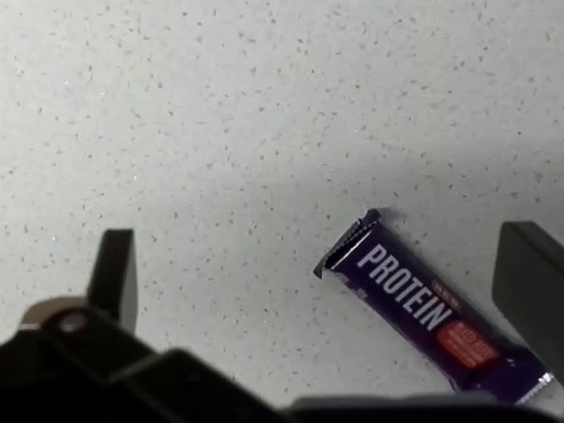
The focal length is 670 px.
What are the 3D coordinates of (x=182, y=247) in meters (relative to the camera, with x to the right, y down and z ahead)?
(-0.060, 0.021, 0.398)

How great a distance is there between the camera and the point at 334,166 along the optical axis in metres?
0.381

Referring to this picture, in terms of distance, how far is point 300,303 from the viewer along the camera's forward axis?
0.407 meters

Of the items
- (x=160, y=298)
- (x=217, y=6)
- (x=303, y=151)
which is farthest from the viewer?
(x=160, y=298)

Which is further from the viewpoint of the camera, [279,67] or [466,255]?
[466,255]

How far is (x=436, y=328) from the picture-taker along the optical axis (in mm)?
390

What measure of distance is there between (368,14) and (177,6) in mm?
101

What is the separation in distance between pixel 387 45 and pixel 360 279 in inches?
5.03

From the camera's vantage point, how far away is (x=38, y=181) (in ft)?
1.269

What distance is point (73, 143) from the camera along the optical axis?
37.9cm

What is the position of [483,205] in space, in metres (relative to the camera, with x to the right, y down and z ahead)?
(0.109, -0.004, 0.387)

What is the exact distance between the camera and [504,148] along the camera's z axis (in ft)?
1.234

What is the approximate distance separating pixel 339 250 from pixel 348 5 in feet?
0.432

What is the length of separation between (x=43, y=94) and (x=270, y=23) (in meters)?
0.136

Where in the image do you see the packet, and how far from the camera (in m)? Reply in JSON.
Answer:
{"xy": [425, 307], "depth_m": 0.387}

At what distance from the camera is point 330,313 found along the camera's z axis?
1.340ft

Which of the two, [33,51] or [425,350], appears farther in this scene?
[425,350]

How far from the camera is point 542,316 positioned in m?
0.149
